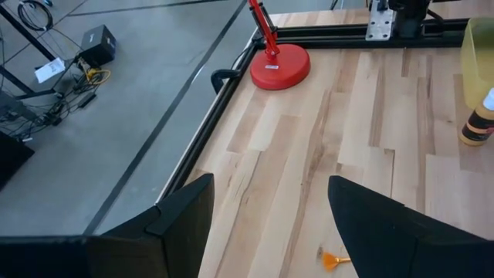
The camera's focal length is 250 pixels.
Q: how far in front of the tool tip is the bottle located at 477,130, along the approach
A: 10.0 inches
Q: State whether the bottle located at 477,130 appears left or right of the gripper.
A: Right
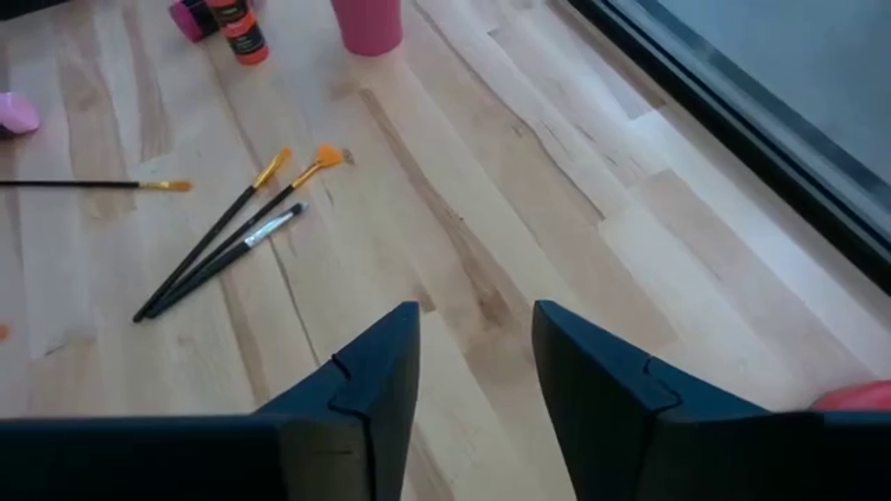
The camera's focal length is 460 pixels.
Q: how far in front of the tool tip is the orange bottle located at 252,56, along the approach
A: 14.6 inches
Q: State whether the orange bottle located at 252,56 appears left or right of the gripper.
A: Left
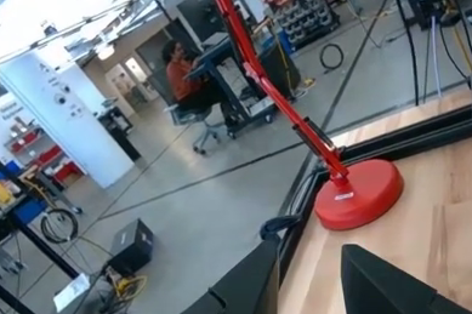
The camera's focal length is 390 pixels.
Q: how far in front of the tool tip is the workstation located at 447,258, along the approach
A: 11.6 inches
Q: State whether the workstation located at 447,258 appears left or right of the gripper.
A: Right
